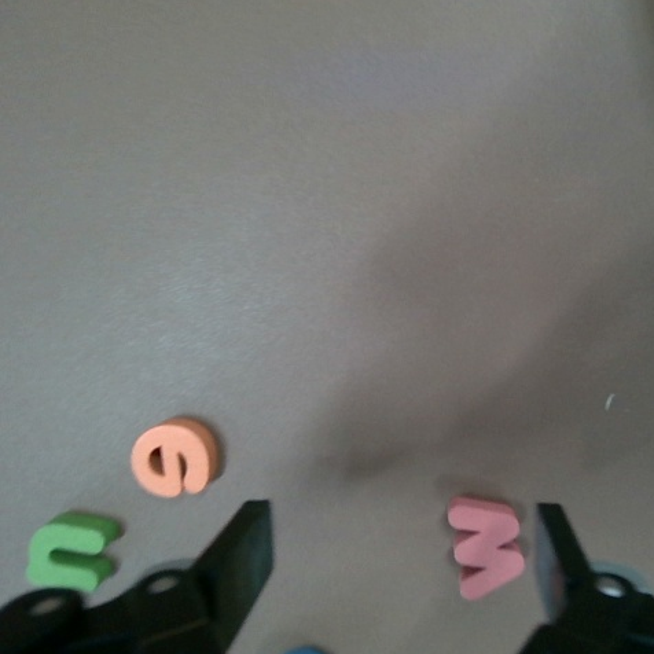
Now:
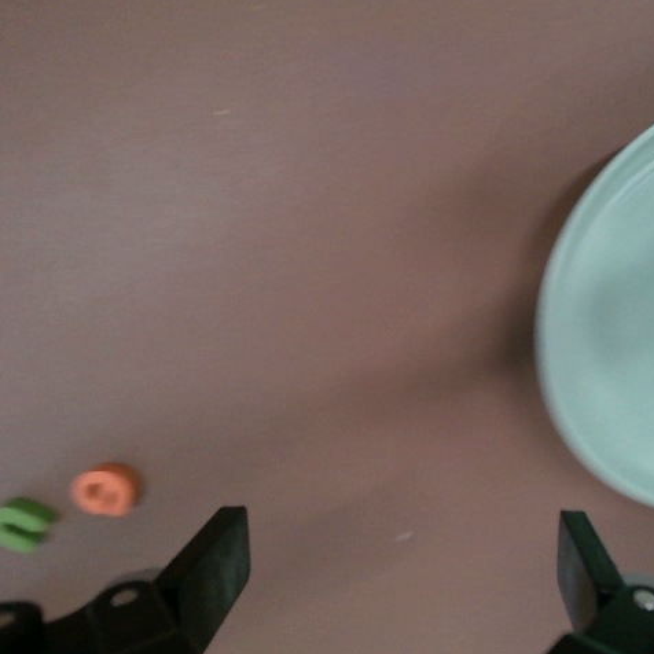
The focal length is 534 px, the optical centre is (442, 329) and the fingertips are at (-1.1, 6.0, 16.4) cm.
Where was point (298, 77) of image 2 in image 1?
out of view
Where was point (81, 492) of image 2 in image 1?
[143, 463]
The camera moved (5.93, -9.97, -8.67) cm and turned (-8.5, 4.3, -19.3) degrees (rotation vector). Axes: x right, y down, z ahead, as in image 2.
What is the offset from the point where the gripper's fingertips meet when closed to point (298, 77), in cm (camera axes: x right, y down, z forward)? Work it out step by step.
In image 1: out of view, so can't triangulate
Depth ~ 22.0 cm
Right of the camera = (x - centre x) * depth / focal length = (298 - 442) * 22.0 / 534 = -5.9 cm
Down from the camera = (y - centre y) * depth / focal length = (77 - 329) * 22.0 / 534 = -10.4 cm
Offset = (right, down, depth) - fingertips = (-5.9, -10.4, 22.0) - (-1.1, 6.0, 16.4) = (-4.8, -16.4, 5.6) cm
If I closed now, would that point be between the fingertips? no
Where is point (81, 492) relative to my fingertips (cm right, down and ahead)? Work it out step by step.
In image 1: (143, 463)
Lens distortion: small
Corrected for the turn = (143, 463) rotated by (8.5, -4.3, 19.3) degrees = (77, 271)
Parallax in y = 271 - 492 = -221 px
Pixels from centre = 271 - 329 = -58 px
Depth = (focal length * move down - pixels from centre * move ahead) / parallax = (534 * (-9.97) - (-58) * (-8.67)) / (-221) = (-5323.98 - 502.86) / (-221) = -5826.84 / (-221) = 26.4 cm
Right of the camera ~ -18.1 cm
Down from the camera ~ 8.2 cm
Offset = (right, down, depth) - fingertips = (-18.1, 8.2, 26.4) - (-1.1, 6.0, 16.4) = (-17.0, 2.2, 10.0) cm
If I closed now, would that point be between the fingertips? no
